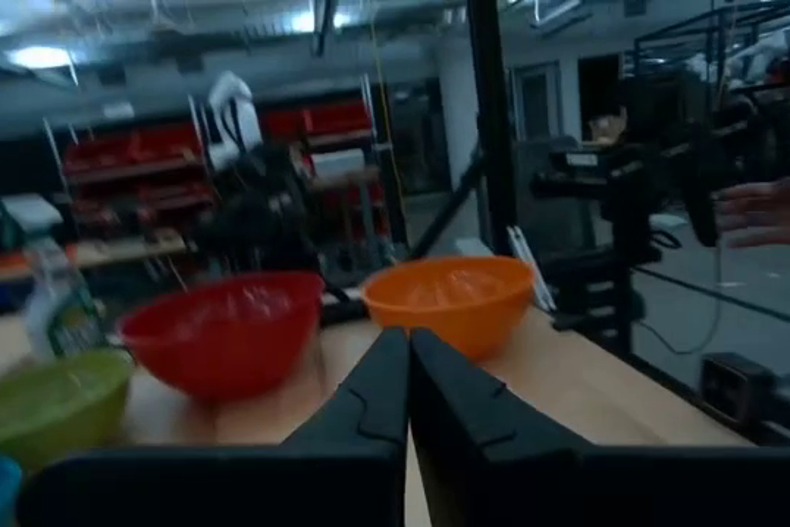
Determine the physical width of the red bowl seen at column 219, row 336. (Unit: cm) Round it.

20 cm

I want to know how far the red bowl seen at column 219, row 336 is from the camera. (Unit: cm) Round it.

50 cm

